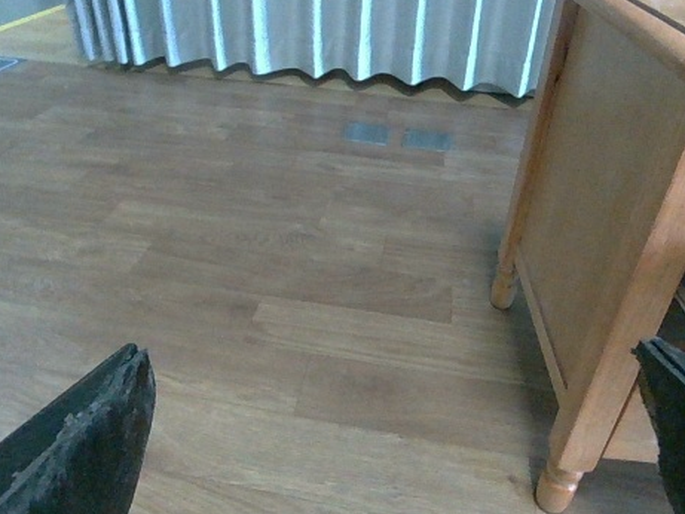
What depth would a depth sensor at the camera report for pixel (158, 253)? Give it in inches. 44.9 inches
Farther one, pixel (312, 60) or pixel (315, 170)? Pixel (312, 60)
Does the gap between the lens and pixel (593, 198) exceed 30 inches? (Y/N) N
